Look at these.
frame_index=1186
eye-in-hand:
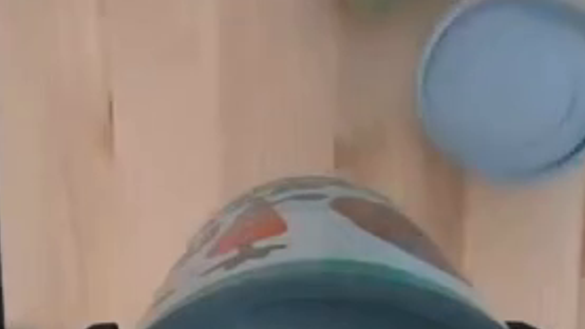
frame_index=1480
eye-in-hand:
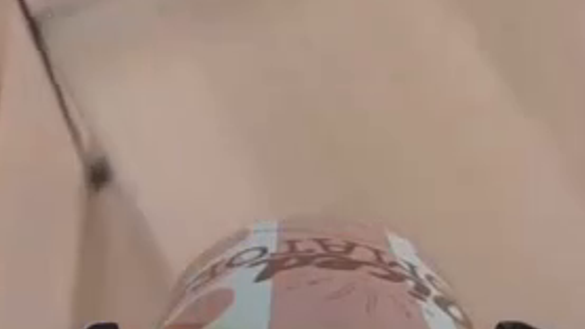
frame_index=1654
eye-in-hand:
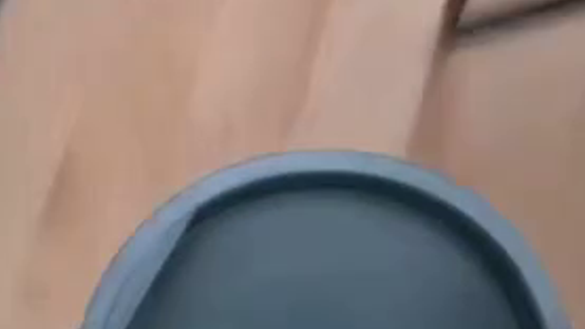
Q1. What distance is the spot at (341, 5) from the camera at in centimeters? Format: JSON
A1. {"estimate_cm": 30.2}

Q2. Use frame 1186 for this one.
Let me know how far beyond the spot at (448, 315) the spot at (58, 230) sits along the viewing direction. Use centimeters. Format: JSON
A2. {"estimate_cm": 21.5}

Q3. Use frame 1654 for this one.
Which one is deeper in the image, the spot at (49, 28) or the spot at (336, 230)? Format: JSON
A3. {"estimate": "spot at (49, 28)"}

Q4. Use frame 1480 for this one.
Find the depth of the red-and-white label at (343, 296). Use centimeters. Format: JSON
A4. {"estimate_cm": 8.0}

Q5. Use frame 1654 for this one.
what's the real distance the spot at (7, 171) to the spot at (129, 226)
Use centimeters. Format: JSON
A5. {"estimate_cm": 6.1}

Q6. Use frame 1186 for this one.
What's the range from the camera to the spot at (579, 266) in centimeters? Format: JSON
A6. {"estimate_cm": 26.1}

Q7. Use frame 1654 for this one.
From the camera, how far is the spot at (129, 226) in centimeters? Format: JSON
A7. {"estimate_cm": 27.6}

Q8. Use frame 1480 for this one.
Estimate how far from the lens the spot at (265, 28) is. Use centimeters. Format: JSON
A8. {"estimate_cm": 20.9}

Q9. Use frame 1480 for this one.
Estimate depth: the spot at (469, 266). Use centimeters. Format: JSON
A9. {"estimate_cm": 19.5}

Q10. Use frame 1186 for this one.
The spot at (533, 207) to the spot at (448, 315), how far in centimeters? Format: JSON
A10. {"estimate_cm": 20.0}

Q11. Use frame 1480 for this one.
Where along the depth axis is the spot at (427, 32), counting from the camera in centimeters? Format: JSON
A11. {"estimate_cm": 21.6}

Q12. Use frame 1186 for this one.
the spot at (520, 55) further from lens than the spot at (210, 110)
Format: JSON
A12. {"estimate": false}

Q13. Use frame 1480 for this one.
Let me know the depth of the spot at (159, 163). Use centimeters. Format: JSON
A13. {"estimate_cm": 19.1}

